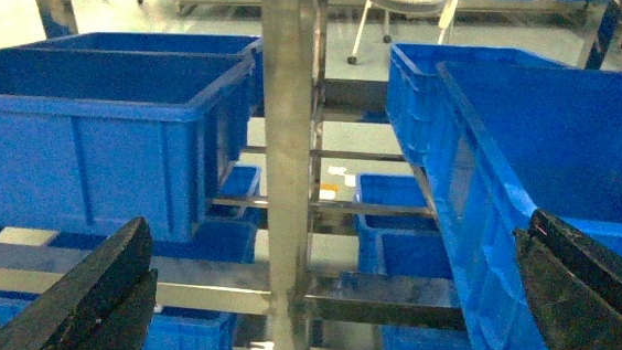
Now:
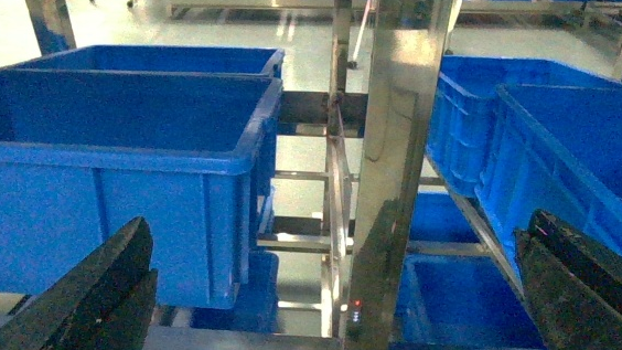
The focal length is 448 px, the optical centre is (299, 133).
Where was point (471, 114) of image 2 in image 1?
[421, 90]
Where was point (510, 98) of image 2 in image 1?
[446, 73]
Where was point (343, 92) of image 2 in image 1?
[322, 77]
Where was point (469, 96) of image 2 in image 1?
[419, 74]
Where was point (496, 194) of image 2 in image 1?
[435, 159]
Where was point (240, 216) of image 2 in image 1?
[195, 160]
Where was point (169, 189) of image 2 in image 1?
[133, 134]
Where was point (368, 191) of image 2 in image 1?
[274, 123]
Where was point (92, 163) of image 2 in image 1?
[70, 112]
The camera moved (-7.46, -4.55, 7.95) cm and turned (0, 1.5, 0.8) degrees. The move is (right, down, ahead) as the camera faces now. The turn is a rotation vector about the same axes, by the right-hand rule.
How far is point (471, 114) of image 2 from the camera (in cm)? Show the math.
In image 1: (421, 90)
Lens distortion: small
With the camera's turn undone = (421, 90) rotated by (0, -1.5, -0.8) degrees = (408, 89)
Disparity in x = 408 - 471 = -63 px
Pixels from centre = 408 - 299 = 109 px
Depth = (focal length × move right - pixels from centre × move ahead) / disparity = (448 × (-7.46) - 109 × 7.95) / (-63) = (-3342.08 - 866.55) / (-63) = -4208.63 / (-63) = 66.8 cm
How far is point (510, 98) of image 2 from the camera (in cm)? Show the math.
In image 1: (446, 73)
Lens distortion: small
With the camera's turn undone = (446, 73) rotated by (0, -1.5, -0.8) degrees = (432, 72)
Disparity in x = 432 - 510 = -78 px
Pixels from centre = 432 - 299 = 133 px
Depth = (focal length × move right - pixels from centre × move ahead) / disparity = (448 × (-7.46) - 133 × 7.95) / (-78) = (-3342.08 - 1057.35) / (-78) = -4399.43 / (-78) = 56.4 cm
